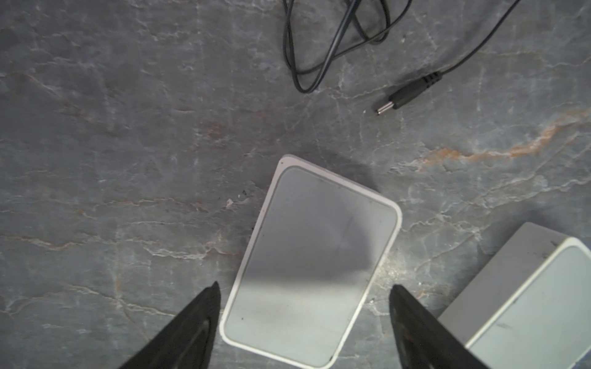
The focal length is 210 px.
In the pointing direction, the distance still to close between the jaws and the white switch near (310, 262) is 2.0 centimeters.
